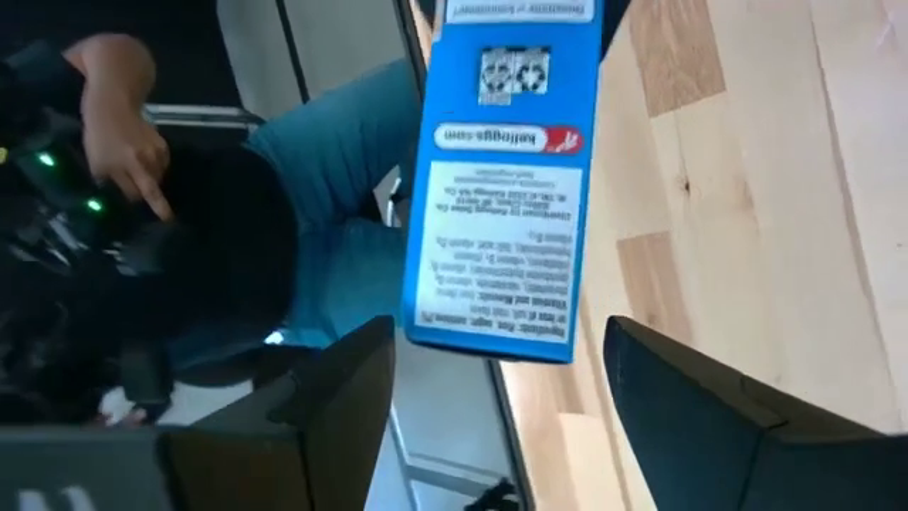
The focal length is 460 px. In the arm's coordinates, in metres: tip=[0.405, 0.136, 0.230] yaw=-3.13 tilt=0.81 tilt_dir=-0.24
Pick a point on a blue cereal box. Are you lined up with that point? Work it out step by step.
Blue cereal box: at (508, 111)
Where the gripper would land if lowered straight down: (502, 336)
Error right in the image ≈ -0.005 m
Error up in the image ≈ 0.053 m
Image right, in the arm's axes = (cos(yaw), sin(yaw)) = (cos(-3.13), sin(-3.13)) = (-1.000, -0.012)
Image up, in the arm's axes = (-sin(yaw), cos(yaw)) = (0.012, -1.000)
Move = error right × image right + error up × image up = -0.005 × (-1.000, -0.012) + 0.053 × (0.012, -1.000) = (0.006, -0.053) m
Target = tip + move = (0.405, 0.136) + (0.006, -0.053) = (0.411, 0.083) m
Distance to move = √(0.006² + (-0.053)²) = 0.053 m
Lined up (within 0.02 m)? 0.053 ≥ 0.02, so no
